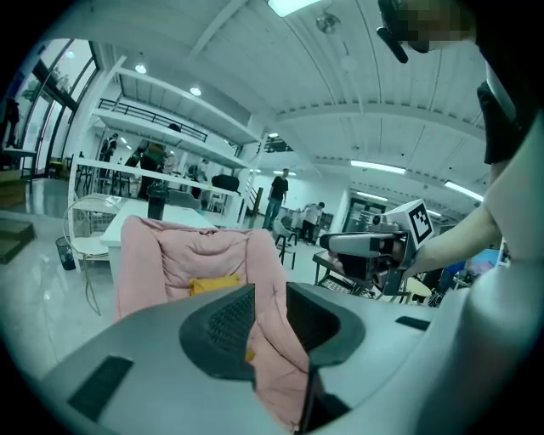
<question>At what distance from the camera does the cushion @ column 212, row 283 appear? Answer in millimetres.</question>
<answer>411 millimetres or so.</answer>
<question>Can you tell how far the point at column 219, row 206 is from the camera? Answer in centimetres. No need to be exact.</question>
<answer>That's 399 centimetres.</answer>
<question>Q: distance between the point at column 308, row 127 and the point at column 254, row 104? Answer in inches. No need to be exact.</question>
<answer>Looks like 50 inches.</answer>
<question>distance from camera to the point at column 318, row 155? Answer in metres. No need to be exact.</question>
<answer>3.63 metres, roughly.</answer>
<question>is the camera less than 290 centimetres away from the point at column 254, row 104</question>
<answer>yes</answer>
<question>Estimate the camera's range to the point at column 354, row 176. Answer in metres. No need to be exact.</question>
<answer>Its depth is about 4.12 metres.</answer>
